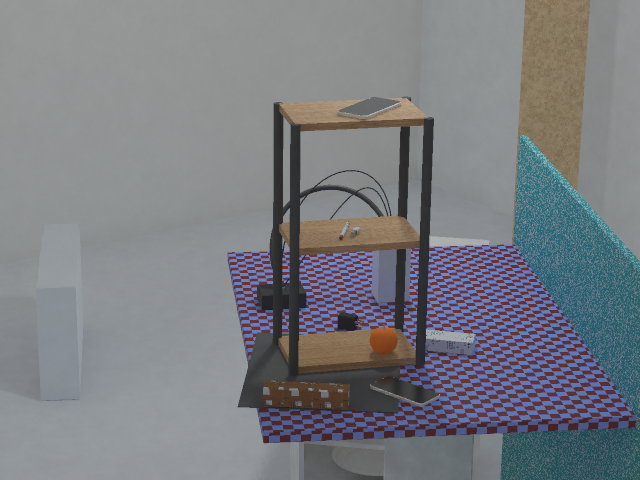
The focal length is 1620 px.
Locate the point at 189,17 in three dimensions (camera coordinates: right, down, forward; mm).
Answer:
(-549, -936, 6814)

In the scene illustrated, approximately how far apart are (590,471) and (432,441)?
92.3 cm

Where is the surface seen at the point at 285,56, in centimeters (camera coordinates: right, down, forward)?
(-15.3, -81.1, 715.8)

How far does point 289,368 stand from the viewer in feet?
11.79

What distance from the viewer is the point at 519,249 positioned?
440.8 centimetres

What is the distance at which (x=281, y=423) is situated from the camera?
3370 millimetres

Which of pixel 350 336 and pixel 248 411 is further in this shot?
pixel 248 411

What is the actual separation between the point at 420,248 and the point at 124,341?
2.49m

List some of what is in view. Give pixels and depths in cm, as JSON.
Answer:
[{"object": "plug", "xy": [348, 321], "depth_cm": 384.5}]

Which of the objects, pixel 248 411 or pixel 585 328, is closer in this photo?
pixel 585 328

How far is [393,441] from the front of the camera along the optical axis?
4.62 metres

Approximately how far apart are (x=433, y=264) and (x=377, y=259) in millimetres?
338

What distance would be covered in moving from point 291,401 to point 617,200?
11.686ft

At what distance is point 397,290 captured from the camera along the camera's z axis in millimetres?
3790

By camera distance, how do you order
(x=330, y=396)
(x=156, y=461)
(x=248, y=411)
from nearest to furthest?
(x=330, y=396) < (x=156, y=461) < (x=248, y=411)

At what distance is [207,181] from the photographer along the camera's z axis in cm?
709.9

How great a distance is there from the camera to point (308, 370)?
3.61 metres

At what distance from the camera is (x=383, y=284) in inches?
157.97
